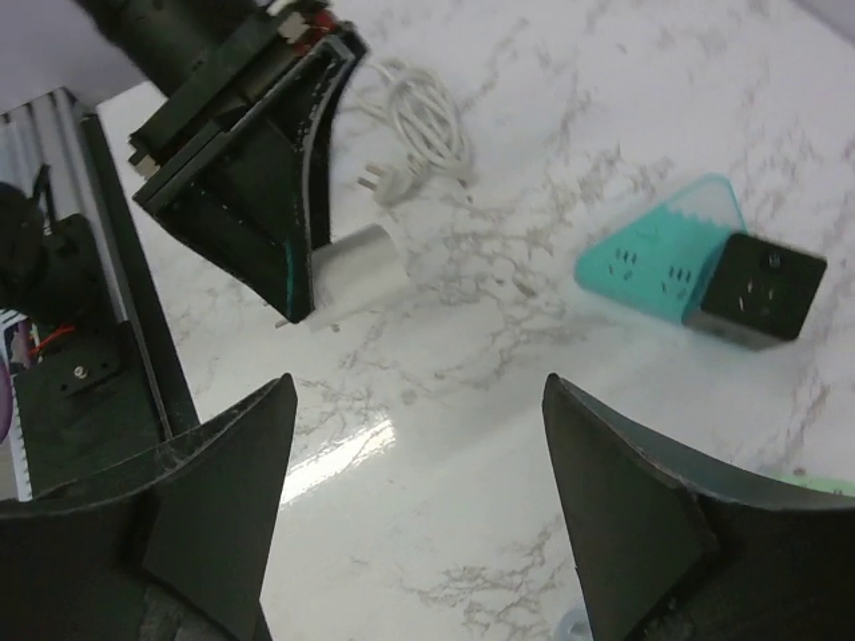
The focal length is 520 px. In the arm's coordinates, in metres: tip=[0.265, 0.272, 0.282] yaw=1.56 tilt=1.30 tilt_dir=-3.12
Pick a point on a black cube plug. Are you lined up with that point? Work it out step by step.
Black cube plug: at (758, 297)
Going straight down, the gripper lands at: (466, 500)
Gap right in the picture ≈ 0.195 m
Gap up in the picture ≈ 0.106 m
Picture right, in the arm's axes = (cos(yaw), sin(yaw)) = (cos(1.56), sin(1.56)) = (0.011, 1.000)
Picture up, in the arm's axes = (-sin(yaw), cos(yaw)) = (-1.000, 0.011)
Move = gap right × picture right + gap up × picture up = 0.195 × (0.011, 1.000) + 0.106 × (-1.000, 0.011) = (-0.104, 0.196) m
New position = tip + move = (0.265, 0.272) + (-0.104, 0.196) = (0.161, 0.468) m
Length of the move = √((-0.104)² + 0.196²) = 0.222 m
Lined up (within 0.02 m)? 0.222 ≥ 0.02, so no
